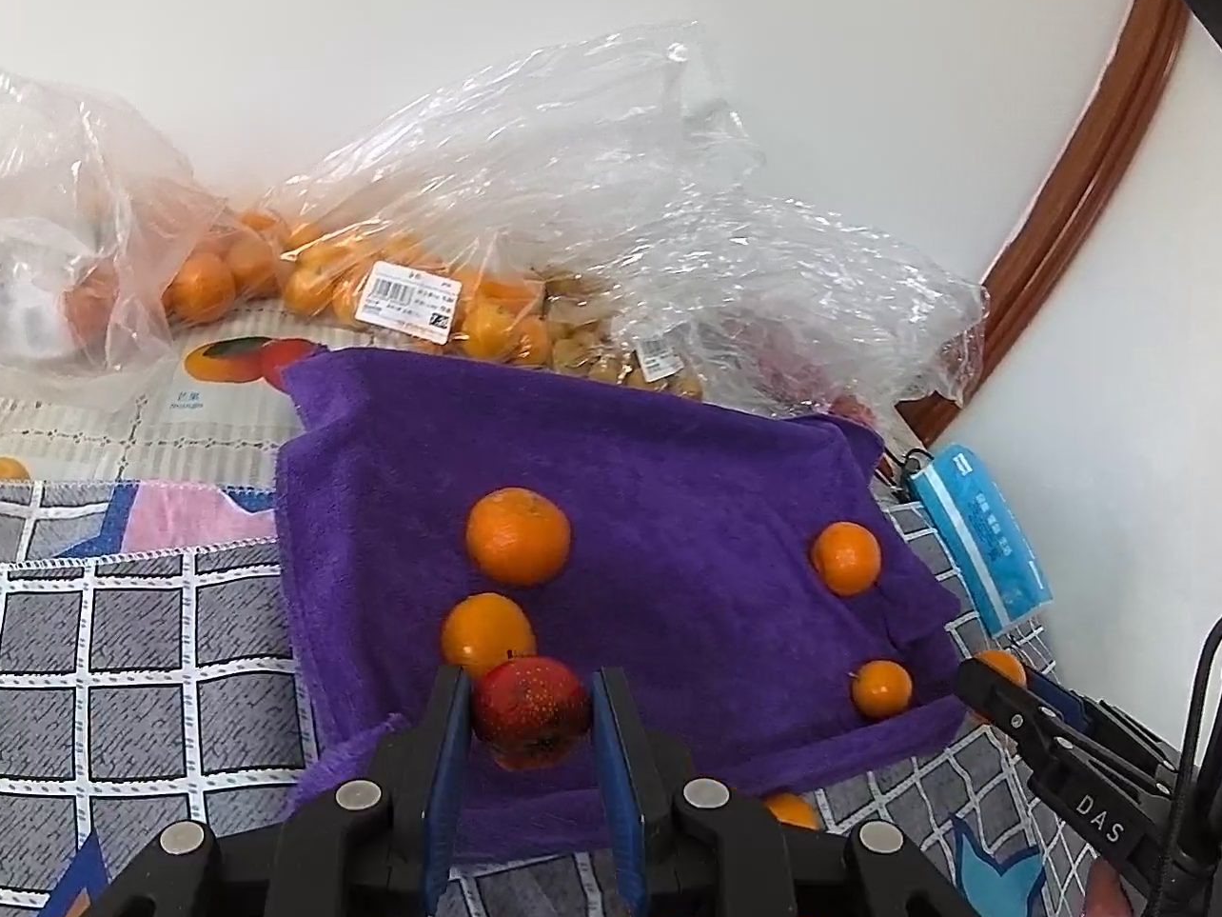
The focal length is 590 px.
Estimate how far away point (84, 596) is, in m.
0.17
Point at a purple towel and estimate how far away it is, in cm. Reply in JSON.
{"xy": [689, 585], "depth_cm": 27.4}
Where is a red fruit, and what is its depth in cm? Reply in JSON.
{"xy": [530, 708], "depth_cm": 10.9}
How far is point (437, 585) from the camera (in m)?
0.22
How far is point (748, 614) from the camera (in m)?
0.28
